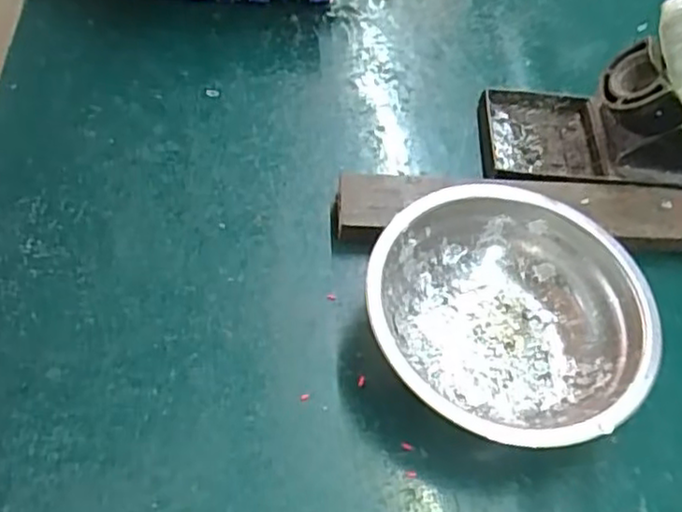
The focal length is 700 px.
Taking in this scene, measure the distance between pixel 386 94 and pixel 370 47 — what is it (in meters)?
0.045

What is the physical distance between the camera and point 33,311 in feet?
1.069

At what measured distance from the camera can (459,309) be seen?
1.154ft

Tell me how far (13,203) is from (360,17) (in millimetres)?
259

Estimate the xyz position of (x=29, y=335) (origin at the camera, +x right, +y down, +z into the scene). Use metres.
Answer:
(-0.144, 0.037, 0.320)

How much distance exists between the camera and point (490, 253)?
1.186 ft

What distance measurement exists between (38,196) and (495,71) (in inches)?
11.52

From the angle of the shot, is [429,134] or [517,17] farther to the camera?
[517,17]

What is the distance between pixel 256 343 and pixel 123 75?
200 mm

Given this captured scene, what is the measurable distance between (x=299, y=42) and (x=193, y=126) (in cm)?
10.0

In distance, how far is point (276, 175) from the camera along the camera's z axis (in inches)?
15.27

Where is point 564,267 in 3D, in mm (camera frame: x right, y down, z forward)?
(112, 5, 351)

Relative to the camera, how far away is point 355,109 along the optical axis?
0.425 m

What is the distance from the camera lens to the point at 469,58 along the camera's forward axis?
461 millimetres

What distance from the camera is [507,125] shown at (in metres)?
0.420

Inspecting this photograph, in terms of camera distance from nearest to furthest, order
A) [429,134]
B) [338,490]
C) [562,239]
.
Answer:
[338,490], [562,239], [429,134]

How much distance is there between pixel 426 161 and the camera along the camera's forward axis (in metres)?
0.406

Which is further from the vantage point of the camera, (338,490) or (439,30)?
(439,30)

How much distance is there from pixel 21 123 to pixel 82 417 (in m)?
0.184

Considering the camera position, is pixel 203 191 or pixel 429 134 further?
pixel 429 134

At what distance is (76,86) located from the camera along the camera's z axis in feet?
1.354

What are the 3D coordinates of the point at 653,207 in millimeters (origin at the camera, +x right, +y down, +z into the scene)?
(170, -27, 381)

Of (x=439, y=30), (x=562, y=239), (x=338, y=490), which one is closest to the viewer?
(x=338, y=490)
